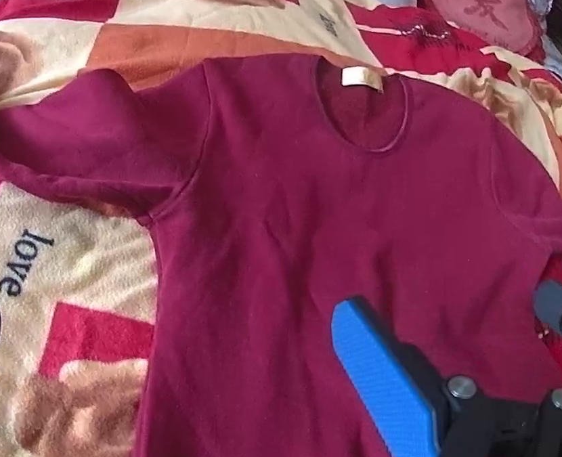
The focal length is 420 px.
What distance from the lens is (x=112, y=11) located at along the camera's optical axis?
1.378 feet

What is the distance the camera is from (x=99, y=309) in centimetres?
25.4

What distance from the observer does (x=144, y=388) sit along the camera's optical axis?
0.755 ft

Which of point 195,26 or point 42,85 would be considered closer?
point 42,85

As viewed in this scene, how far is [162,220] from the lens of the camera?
28.4 centimetres

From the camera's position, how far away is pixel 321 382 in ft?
0.871

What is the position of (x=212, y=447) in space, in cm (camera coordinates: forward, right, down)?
(22.1, -3.2, 13.0)

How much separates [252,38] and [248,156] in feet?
0.512

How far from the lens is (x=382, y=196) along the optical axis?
37.0 centimetres

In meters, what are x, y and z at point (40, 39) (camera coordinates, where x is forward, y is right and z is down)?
(0.354, -0.249, -0.203)

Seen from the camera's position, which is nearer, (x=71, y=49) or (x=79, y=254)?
(x=79, y=254)

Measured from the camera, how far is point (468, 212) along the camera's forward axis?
37.1 centimetres

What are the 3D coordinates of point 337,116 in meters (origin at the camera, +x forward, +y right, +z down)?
(0.391, 0.058, -0.105)

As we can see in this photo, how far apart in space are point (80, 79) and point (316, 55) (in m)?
0.231

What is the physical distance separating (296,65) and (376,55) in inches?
6.14

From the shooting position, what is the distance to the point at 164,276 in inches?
10.65

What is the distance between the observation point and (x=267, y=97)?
37.4 centimetres

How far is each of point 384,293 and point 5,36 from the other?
46.3 centimetres

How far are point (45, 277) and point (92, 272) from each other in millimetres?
34

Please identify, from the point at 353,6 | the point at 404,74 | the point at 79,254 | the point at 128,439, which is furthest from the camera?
the point at 353,6

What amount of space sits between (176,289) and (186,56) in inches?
9.44

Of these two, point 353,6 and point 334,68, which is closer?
point 334,68

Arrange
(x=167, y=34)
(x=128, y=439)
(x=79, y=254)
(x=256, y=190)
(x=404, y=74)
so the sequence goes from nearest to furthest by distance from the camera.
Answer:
1. (x=128, y=439)
2. (x=79, y=254)
3. (x=256, y=190)
4. (x=167, y=34)
5. (x=404, y=74)
